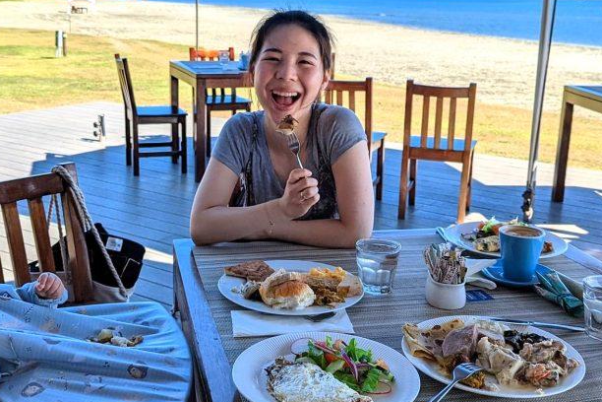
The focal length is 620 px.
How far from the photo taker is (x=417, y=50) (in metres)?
22.4

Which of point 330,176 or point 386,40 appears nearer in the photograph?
point 330,176

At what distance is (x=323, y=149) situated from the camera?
1888 millimetres

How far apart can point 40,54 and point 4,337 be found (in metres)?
16.4

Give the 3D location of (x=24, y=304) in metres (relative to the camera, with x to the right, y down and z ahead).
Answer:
(-0.65, 0.24, 1.43)

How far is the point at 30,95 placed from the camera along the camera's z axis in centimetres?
997

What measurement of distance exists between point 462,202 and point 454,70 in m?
13.5

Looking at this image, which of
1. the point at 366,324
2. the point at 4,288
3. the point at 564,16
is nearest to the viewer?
the point at 366,324

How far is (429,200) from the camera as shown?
474 cm

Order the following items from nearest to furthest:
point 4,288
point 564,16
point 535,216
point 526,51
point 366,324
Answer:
point 366,324
point 4,288
point 535,216
point 526,51
point 564,16

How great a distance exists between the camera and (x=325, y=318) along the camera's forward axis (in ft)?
4.06

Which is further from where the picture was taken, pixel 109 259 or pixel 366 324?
pixel 109 259

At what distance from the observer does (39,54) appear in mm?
15804

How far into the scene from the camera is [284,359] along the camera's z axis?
3.41 ft

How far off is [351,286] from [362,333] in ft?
0.58

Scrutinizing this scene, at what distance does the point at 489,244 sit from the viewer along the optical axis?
1.69 meters

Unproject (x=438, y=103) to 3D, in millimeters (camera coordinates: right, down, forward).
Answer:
(934, -665, 4330)

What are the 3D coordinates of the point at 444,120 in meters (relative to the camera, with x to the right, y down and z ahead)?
(2.02, -1.14, 9.00)

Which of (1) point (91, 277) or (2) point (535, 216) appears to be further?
(2) point (535, 216)

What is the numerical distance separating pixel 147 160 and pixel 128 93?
0.73m

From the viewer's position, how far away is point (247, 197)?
1.92 meters

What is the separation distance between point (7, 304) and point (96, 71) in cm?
1257

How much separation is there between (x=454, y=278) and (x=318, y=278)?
0.28m
